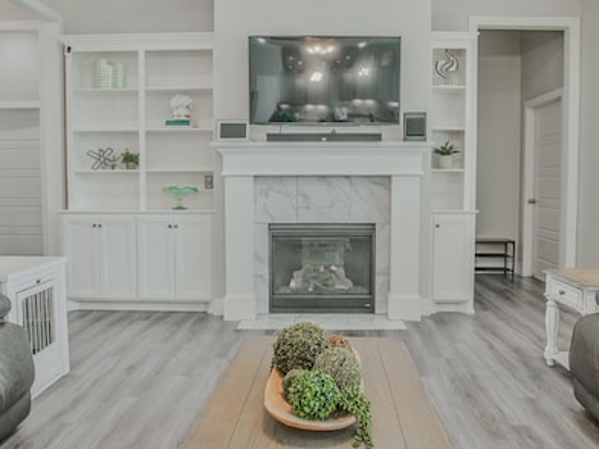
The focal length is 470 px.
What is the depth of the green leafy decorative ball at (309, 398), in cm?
132.2
